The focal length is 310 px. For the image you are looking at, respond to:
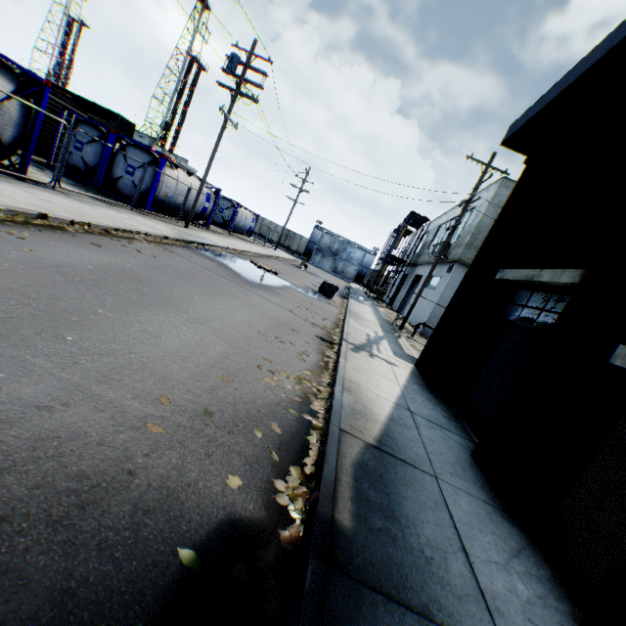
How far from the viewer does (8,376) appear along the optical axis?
2.69 metres

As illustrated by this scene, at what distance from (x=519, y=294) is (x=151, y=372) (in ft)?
23.8

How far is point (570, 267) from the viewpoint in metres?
4.87

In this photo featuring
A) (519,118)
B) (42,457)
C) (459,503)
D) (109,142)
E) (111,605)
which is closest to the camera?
(111,605)

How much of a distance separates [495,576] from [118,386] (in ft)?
12.9

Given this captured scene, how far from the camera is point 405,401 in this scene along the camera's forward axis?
6.15 m

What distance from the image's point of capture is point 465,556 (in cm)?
282

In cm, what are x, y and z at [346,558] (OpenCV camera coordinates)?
(24, 177, 225)

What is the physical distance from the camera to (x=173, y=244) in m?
12.2

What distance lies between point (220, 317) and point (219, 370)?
2345 millimetres

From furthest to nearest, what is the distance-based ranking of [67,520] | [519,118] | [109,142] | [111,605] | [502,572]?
[109,142]
[519,118]
[502,572]
[67,520]
[111,605]

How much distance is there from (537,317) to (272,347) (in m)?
5.10

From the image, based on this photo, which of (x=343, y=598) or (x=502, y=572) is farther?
(x=502, y=572)

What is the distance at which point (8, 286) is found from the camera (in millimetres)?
4039

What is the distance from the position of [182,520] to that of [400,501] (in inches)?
81.7

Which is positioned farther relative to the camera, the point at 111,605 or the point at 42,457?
the point at 42,457

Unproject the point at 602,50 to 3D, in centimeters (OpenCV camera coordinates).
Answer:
(368, -335, 399)

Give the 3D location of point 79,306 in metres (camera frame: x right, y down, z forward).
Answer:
(-3.25, -0.09, 4.36)

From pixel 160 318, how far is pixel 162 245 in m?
6.99

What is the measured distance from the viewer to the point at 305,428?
4004mm

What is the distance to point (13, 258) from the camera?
4.84m

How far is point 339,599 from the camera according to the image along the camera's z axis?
1957mm

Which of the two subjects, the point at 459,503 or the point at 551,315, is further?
the point at 551,315
